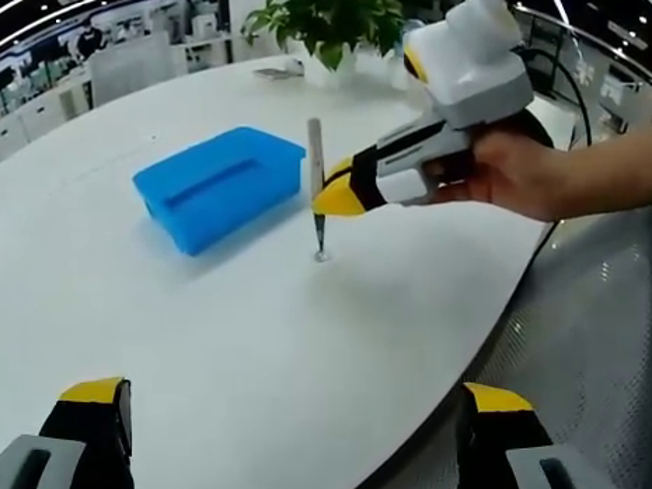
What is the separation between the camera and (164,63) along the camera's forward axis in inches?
46.05

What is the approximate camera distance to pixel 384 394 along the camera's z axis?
188 millimetres

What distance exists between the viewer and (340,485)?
0.140m

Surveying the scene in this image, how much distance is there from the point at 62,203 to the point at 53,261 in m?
0.144

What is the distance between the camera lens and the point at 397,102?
0.626 m

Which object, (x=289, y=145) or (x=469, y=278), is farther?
(x=289, y=145)

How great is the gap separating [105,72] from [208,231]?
147.1 cm

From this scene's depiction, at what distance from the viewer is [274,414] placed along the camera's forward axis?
17.4cm

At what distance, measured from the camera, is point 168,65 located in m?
1.188

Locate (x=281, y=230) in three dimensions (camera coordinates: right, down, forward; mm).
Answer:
(-46, -14, 300)

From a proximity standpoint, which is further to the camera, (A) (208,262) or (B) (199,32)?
(B) (199,32)

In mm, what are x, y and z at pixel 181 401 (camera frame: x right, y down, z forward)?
(-100, 113, 171)

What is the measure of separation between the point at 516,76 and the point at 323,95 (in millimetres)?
581

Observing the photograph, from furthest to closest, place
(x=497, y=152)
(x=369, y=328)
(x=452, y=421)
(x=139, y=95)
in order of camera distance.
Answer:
1. (x=139, y=95)
2. (x=369, y=328)
3. (x=452, y=421)
4. (x=497, y=152)

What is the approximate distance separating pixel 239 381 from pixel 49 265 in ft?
0.937

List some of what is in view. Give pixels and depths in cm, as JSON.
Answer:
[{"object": "blue rectangular container", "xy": [218, 185], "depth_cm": 35.0}, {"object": "potted plant", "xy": [330, 18], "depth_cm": 47.0}, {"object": "small metal washer", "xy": [321, 254], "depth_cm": 27.8}]

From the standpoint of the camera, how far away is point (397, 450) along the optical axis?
0.518 feet

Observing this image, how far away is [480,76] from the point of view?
128 mm
